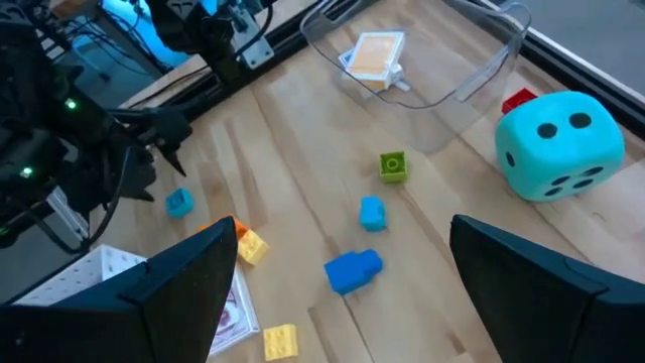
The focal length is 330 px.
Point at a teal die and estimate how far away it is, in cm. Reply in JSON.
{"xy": [558, 135], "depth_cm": 29.2}
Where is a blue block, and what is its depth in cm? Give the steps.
Location: (353, 268)
Endpoints: (329, 281), (379, 257)
Size in pixels = sqrt((379 - 329)^2 + (281 - 257)^2) = 55 px
Physical size ≈ 6.0 cm
Depth = focal length * physical size / size in pixels = 330 * 6.0 / 55 = 36.0 cm
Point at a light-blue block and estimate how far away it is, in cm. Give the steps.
Location: (373, 216)
Endpoints: (370, 195), (375, 231)
Size in pixels = sqrt((375 - 370)^2 + (231 - 195)^2) = 36 px
Physical size ≈ 4.2 cm
Depth = focal length * physical size / size in pixels = 330 * 4.2 / 36 = 38.5 cm
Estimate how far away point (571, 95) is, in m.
0.30
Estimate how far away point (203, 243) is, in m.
0.08
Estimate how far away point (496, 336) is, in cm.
8.5
